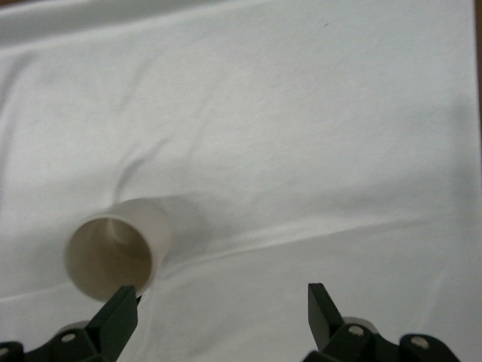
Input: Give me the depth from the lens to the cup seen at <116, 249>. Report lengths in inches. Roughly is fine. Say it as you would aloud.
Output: fourteen inches
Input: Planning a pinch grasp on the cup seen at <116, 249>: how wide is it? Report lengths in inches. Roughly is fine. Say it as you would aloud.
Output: four inches
